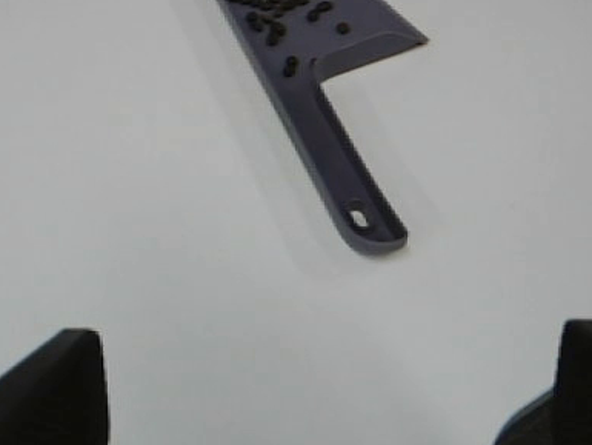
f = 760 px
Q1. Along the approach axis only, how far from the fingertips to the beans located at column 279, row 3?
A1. 15.9 inches

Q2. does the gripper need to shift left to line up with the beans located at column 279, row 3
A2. Yep

